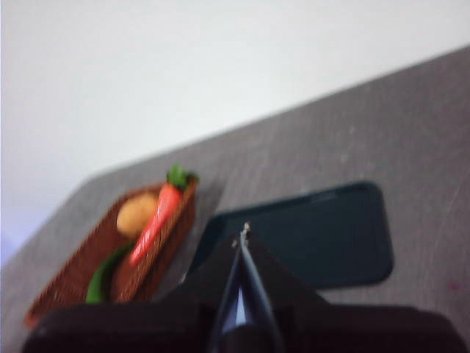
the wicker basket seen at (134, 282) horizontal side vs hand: Left
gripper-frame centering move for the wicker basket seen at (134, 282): 137 mm left / 211 mm down
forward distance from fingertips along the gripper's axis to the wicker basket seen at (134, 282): 245 mm
